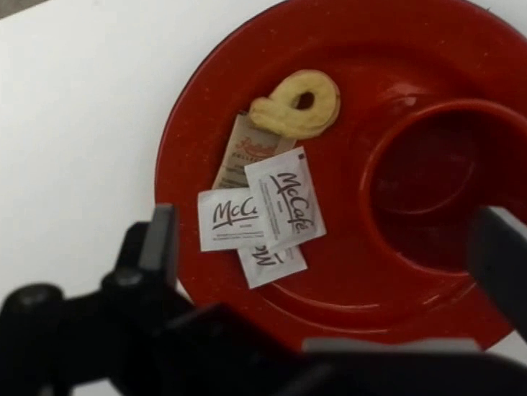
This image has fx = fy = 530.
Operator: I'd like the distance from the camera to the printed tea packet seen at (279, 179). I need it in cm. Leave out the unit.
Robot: 34.3
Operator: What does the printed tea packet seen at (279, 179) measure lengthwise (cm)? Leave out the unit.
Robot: 6.0
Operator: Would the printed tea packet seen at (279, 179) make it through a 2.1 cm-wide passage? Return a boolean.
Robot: false
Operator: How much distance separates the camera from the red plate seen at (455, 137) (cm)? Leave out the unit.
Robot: 31.6
